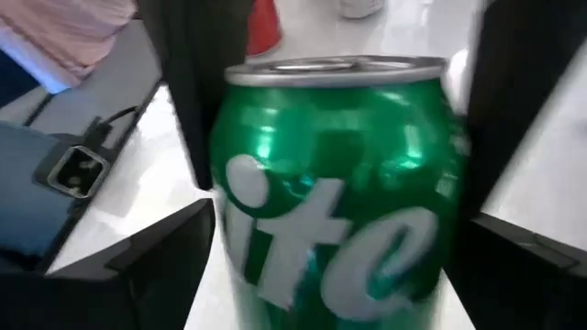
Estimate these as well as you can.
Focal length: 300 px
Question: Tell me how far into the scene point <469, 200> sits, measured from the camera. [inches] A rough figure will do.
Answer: 3 inches

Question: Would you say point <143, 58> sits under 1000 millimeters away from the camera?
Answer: nope

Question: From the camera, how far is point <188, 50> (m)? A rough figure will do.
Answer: 0.07 meters

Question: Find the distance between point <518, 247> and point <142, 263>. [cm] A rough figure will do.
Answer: 8 centimeters

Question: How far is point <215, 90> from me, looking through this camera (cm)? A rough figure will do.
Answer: 8 centimeters

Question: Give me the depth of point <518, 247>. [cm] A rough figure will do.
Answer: 7 centimeters

